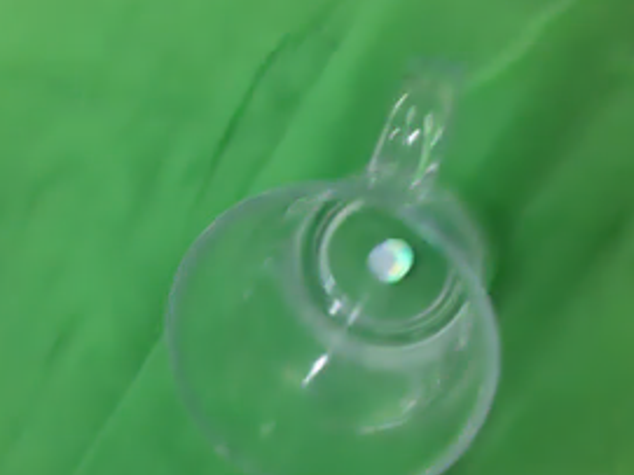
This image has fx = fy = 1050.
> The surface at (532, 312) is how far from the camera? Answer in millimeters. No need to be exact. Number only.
402
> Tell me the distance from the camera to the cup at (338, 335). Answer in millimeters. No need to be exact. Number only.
419
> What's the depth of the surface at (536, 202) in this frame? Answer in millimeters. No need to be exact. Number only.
394
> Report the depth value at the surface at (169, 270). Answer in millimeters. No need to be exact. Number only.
432
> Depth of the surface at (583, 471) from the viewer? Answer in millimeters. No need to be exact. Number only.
409
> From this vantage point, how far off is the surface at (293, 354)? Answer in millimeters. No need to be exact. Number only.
426
